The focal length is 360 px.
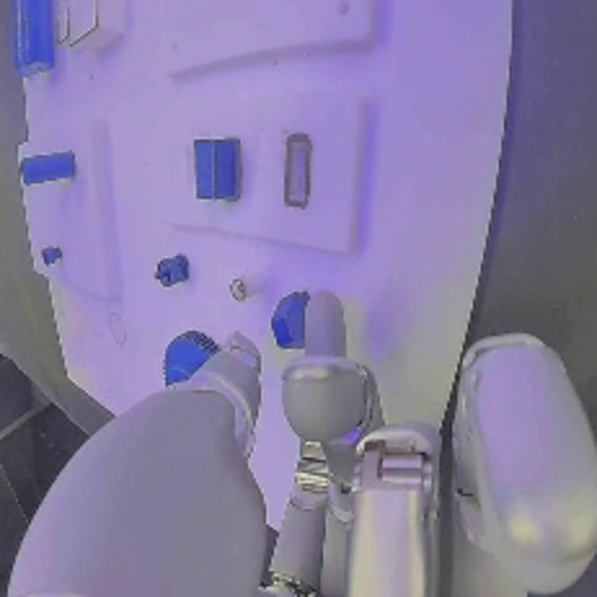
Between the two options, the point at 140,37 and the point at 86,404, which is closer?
the point at 140,37

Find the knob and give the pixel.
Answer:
[182, 357]

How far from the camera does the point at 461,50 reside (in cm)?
11.6

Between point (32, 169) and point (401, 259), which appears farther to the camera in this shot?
point (32, 169)

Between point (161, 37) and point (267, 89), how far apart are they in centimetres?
7.6

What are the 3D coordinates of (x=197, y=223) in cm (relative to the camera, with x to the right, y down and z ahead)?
(-5.3, -3.3, 18.2)

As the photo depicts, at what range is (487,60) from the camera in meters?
0.113

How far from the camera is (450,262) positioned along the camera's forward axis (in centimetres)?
13.7

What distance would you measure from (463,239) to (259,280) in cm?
9.8

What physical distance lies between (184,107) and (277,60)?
56 millimetres

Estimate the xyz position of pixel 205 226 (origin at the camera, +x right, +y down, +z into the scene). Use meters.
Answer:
(-0.048, -0.031, 0.180)

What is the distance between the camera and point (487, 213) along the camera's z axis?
4.96 inches

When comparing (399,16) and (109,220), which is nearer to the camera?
(399,16)

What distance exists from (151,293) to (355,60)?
0.168 metres

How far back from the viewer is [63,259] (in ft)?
0.851

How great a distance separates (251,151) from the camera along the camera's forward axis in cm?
15.8

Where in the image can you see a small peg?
[295, 316]

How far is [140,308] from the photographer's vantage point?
0.767 ft

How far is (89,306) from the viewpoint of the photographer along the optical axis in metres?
0.272
